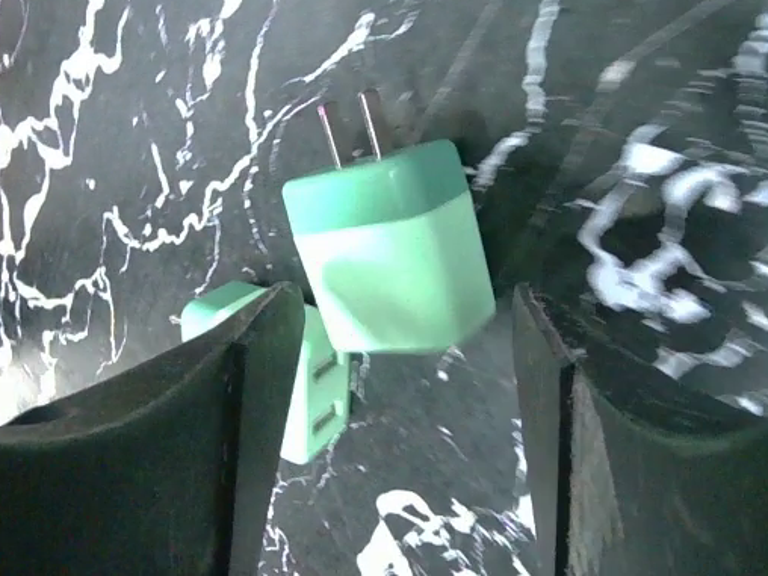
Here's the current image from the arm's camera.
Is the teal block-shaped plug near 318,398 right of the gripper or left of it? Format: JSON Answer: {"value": "left"}
